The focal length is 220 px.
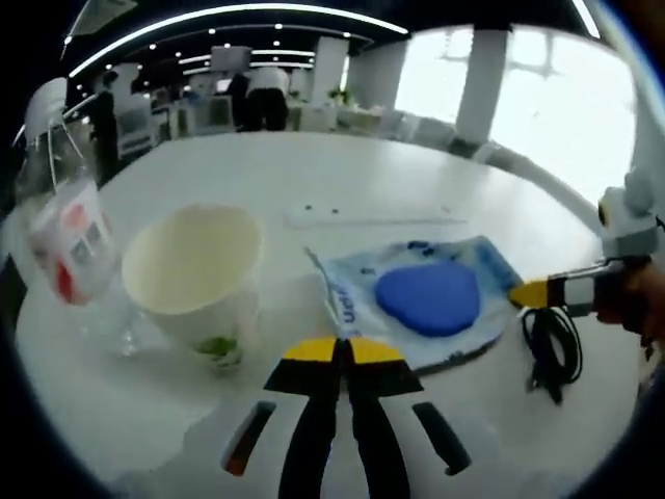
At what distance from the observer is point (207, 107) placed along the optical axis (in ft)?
4.998

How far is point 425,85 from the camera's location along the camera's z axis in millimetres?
2779

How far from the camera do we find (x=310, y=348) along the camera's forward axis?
3.79 inches

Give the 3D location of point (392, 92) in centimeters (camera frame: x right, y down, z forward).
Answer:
(101.9, -305.3, 359.8)

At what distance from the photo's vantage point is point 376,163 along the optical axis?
1.625 feet

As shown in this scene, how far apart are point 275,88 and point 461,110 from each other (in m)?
2.321

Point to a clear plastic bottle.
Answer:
(68, 234)

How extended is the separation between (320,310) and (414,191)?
11.96 inches

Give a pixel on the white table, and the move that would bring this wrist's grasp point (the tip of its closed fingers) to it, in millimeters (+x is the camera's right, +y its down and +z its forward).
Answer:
(436, 166), offset (293, -286, 477)

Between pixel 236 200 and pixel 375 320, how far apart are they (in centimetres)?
23.4

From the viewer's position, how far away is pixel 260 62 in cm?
380.4

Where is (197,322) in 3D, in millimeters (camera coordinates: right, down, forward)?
(-55, 30, 68)

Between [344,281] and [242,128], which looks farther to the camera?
[242,128]

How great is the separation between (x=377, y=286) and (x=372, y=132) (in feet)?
7.888

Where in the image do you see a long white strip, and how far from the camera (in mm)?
(379,216), 284 mm

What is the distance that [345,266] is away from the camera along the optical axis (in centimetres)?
18.8

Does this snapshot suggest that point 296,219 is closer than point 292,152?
Yes

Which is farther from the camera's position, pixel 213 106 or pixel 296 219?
pixel 213 106

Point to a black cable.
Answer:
(551,348)

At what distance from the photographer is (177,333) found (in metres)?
0.068

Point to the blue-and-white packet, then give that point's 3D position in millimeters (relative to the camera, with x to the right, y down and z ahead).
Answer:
[431, 301], at (71, 46, 161)

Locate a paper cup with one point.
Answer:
(197, 276)

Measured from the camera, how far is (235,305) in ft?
0.260
